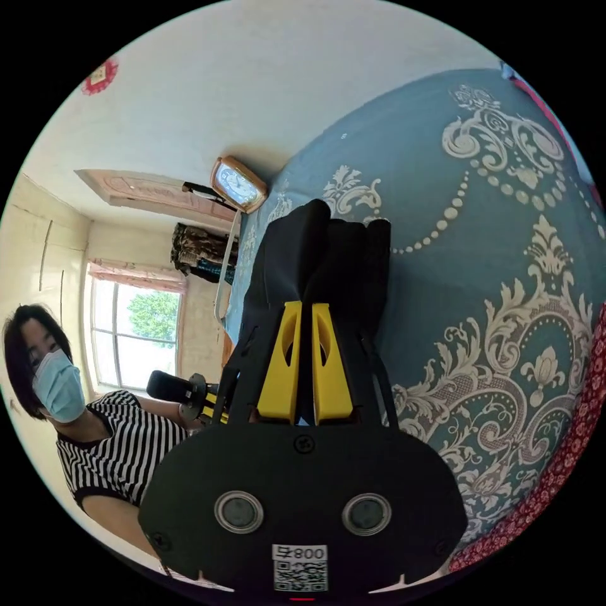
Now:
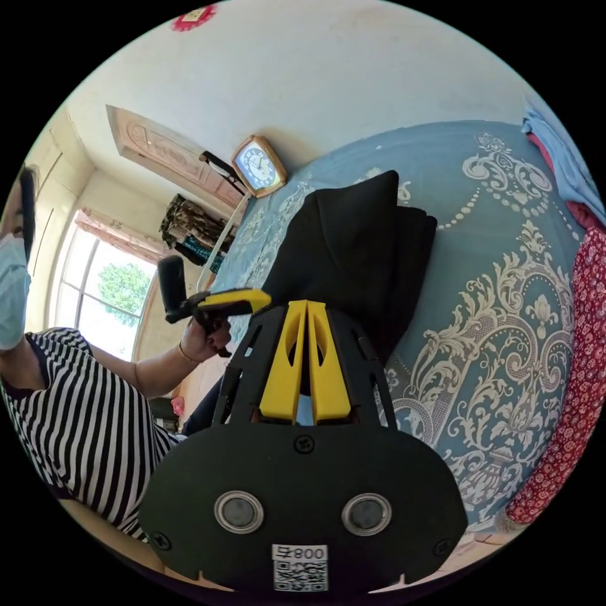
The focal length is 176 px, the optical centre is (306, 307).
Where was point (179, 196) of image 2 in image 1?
[180, 225]
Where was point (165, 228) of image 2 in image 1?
[175, 258]
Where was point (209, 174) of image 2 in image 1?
[198, 199]
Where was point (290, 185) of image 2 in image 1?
[271, 198]
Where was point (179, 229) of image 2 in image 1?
[189, 255]
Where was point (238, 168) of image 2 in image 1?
[220, 190]
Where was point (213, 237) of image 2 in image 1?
[221, 255]
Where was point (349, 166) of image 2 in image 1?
[317, 169]
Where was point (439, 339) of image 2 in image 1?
[406, 396]
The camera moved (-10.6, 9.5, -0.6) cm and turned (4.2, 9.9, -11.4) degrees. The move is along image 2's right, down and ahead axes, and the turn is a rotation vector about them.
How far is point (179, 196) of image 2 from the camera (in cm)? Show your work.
Same point in image 1: (180, 225)
Lens distortion: too large to triangulate
Depth ≈ 148.2 cm
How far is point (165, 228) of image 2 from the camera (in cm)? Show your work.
Same point in image 1: (175, 258)
Lens distortion: too large to triangulate
Depth ≈ 151.5 cm
